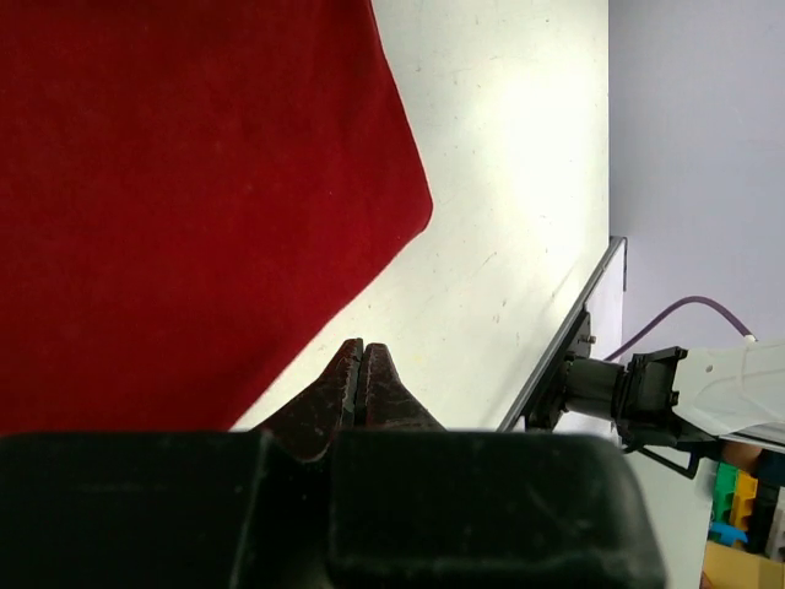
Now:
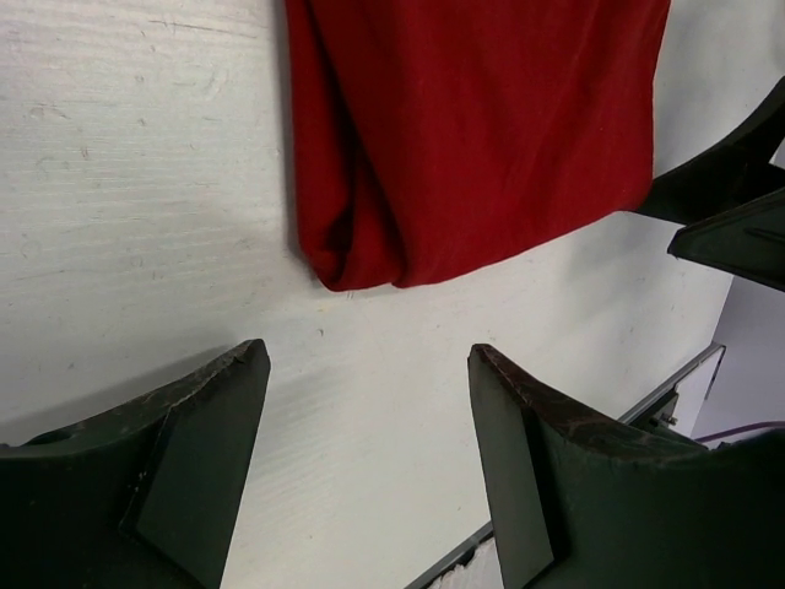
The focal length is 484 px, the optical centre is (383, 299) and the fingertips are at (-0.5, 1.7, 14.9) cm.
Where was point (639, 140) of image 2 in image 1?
[400, 169]
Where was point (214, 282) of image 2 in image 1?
out of view
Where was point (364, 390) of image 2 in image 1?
out of view
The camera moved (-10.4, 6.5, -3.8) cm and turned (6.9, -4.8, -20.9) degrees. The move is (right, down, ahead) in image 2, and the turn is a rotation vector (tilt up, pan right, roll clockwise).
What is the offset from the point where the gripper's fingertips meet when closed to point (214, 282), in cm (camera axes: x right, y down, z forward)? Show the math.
Match in image 1: out of view, so can't triangulate
Depth by eye ≈ 14.5 cm
Right of the camera = (x − centre x) × depth / focal length = (214 − 383) × 14.5 / 484 = -5.1 cm
Down from the camera = (y − centre y) × depth / focal length = (282 − 299) × 14.5 / 484 = -0.5 cm
Offset = (right, down, depth) − fingertips = (-5.1, -0.5, 14.5) − (-0.5, 1.7, 14.9) = (-4.6, -2.2, -0.4) cm
Between the fingers? maybe
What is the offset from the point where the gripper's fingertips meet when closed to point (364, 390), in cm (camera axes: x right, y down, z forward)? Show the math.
Match in image 1: out of view, so can't triangulate
Depth by eye ≈ 20.8 cm
Right of the camera = (x − centre x) × depth / focal length = (364 − 383) × 20.8 / 484 = -0.8 cm
Down from the camera = (y − centre y) × depth / focal length = (390 − 299) × 20.8 / 484 = 3.9 cm
Offset = (right, down, depth) − fingertips = (-0.8, 3.9, 20.8) − (-0.5, 1.7, 14.9) = (-0.3, 2.2, 5.9) cm
Between the fingers? no
